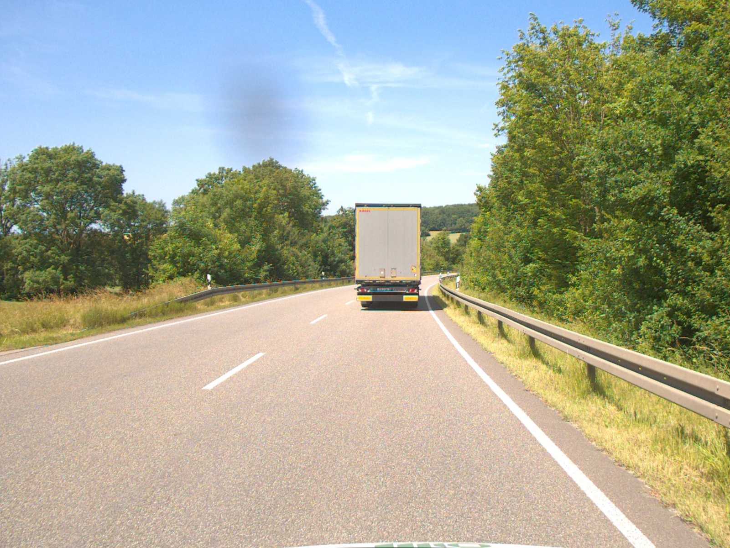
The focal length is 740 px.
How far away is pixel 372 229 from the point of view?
90.6 ft

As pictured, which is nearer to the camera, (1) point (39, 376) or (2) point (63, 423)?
(2) point (63, 423)

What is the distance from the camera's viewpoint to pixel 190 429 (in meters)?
7.19

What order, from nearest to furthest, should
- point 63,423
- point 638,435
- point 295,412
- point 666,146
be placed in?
point 638,435 → point 63,423 → point 295,412 → point 666,146

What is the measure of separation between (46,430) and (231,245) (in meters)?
39.1

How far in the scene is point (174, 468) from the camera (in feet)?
19.0

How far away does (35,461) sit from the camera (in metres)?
5.98

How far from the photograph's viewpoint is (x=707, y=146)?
1191 cm

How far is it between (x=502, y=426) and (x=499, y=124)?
74.7 ft

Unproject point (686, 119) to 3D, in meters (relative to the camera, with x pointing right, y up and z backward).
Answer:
(6.09, 2.78, -13.71)

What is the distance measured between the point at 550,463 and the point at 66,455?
3.98 meters

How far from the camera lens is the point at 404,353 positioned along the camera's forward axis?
13.8 metres

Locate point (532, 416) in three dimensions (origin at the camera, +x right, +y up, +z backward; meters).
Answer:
(1.78, -1.44, -7.79)

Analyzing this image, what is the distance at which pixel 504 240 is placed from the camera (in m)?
39.3

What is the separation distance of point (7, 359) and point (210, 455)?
315 inches

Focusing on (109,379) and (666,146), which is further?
(666,146)

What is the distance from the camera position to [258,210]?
55.4 metres

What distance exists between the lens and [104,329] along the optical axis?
18389 millimetres

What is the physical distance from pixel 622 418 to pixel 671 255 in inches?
268

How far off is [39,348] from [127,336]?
2.73 metres

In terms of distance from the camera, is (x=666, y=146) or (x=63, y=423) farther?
(x=666, y=146)

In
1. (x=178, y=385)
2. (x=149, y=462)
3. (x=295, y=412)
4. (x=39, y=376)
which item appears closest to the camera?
(x=149, y=462)

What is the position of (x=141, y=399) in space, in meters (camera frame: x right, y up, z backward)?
(-2.67, -1.43, -8.94)
